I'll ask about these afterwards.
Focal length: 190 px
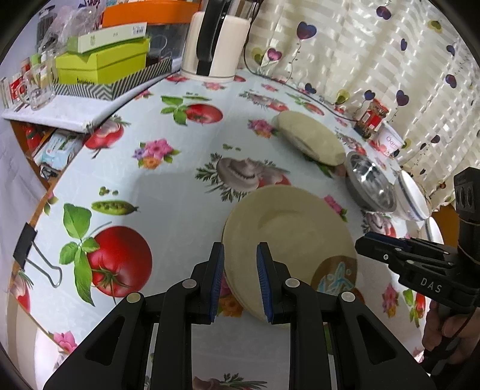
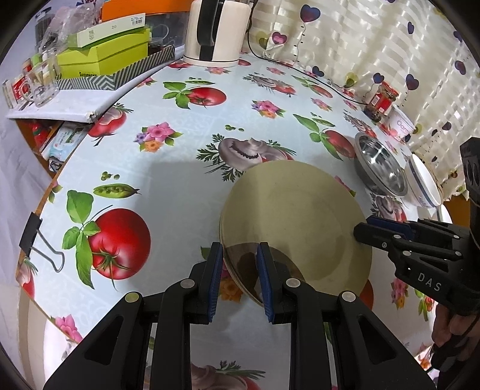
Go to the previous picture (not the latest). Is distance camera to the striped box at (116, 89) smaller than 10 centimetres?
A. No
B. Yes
A
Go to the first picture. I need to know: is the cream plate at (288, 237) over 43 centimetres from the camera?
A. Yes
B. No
B
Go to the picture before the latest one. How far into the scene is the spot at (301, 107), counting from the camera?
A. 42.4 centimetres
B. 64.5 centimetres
A
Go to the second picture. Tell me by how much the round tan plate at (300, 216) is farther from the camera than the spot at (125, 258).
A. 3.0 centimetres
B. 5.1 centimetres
A
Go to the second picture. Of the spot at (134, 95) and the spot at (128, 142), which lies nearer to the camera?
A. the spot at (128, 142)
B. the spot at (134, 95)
A
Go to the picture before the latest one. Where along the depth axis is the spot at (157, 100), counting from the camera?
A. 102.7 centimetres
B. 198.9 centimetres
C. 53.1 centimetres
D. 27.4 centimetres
D
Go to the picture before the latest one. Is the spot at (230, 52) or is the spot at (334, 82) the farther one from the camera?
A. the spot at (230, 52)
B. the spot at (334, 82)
B
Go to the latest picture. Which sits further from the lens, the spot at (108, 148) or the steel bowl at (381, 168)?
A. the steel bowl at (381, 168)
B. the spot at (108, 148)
A
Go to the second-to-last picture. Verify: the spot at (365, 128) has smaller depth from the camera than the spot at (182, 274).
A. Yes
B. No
B
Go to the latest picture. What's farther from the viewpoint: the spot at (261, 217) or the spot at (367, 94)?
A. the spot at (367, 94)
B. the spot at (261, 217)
A
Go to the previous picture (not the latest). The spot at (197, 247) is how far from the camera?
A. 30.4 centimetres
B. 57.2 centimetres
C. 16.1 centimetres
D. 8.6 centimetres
C
